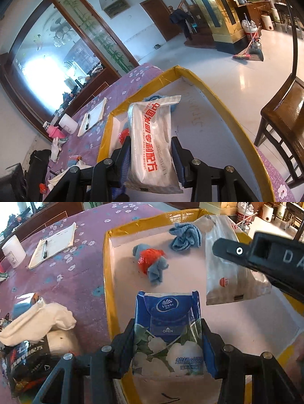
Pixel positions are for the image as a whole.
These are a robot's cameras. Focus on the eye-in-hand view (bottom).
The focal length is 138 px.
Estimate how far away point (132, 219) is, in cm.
37.6
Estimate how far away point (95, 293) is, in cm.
19.6
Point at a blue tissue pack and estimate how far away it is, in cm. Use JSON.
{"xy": [168, 332], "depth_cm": 9.6}
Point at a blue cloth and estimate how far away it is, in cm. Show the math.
Pixel: (186, 237)
Edges: (174, 237), (201, 234)
Size in the image = √((201 - 174)² + (237 - 234)²) = 27 px
Actual size ≈ 4.7 cm
Distance from the camera = focal length · actual size / size in the image = 138 · 4.7 / 27 = 24.0 cm
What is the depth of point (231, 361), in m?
0.06
